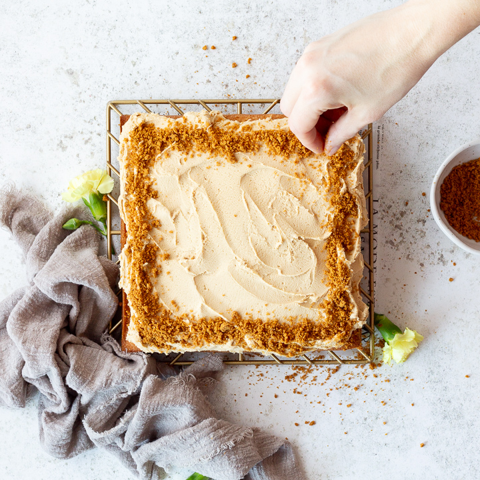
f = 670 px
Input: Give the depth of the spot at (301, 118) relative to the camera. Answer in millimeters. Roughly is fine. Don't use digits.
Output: four hundred fifty-six millimetres
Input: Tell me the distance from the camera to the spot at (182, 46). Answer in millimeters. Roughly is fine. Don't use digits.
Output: six hundred twenty-nine millimetres
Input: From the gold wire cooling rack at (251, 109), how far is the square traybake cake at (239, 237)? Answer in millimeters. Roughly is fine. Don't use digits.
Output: one hundred thirty-seven millimetres
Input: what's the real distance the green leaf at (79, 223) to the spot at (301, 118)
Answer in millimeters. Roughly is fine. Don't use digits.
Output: two hundred sixty-two millimetres
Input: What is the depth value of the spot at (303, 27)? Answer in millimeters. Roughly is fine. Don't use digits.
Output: six hundred twenty-five millimetres
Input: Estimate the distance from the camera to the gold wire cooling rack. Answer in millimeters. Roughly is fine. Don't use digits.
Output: six hundred twenty-three millimetres
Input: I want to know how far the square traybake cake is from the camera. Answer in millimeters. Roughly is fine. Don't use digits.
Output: five hundred fifty-nine millimetres
